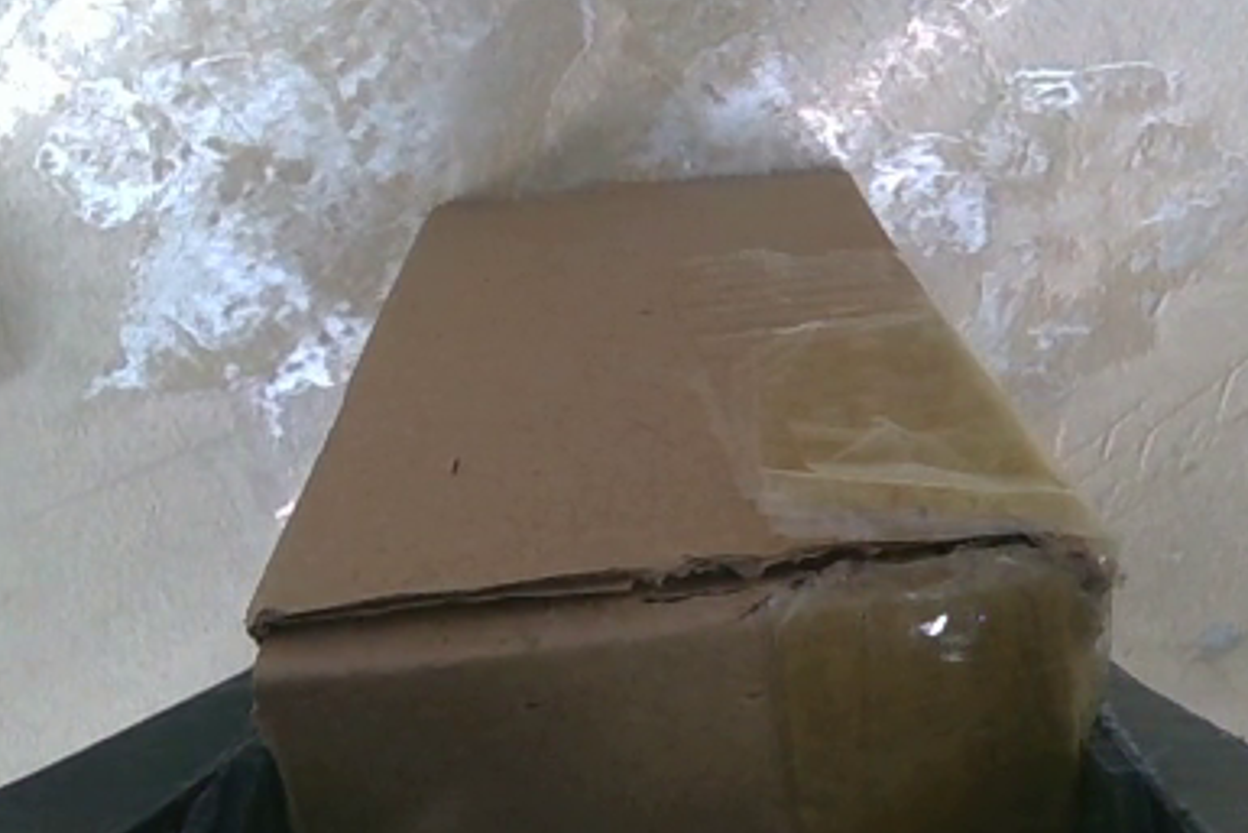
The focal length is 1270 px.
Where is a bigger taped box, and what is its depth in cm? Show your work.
Position in the image: (682, 601)
Edges: (260, 662), (1100, 662)
Span in the image = 1100 − 260 = 840 px
True span ≈ 6.0 cm
Depth = focal length × true span ÷ span in the image = 1270 × 6.0 ÷ 840 = 9.1 cm
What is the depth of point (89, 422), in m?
0.182
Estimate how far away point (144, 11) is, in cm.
16.0
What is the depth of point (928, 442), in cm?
10.2
